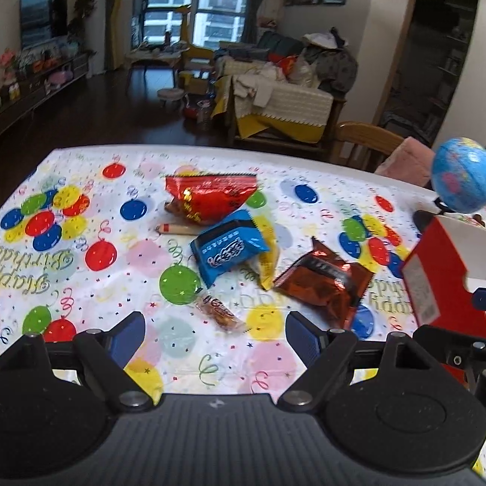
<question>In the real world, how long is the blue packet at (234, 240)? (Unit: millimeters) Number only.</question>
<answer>75</answer>
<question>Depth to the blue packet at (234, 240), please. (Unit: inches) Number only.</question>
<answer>11.4</answer>
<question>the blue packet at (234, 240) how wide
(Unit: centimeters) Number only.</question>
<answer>5.0</answer>
